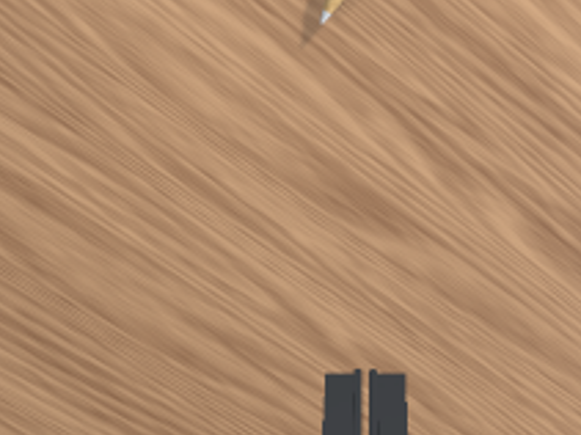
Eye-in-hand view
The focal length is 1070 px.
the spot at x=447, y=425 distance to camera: 36.9 cm.
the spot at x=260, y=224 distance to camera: 33.1 cm.
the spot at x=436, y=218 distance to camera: 32.7 cm.
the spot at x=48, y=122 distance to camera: 31.7 cm.
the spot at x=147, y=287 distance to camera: 34.5 cm.
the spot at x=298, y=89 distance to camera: 30.7 cm.
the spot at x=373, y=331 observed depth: 35.0 cm.
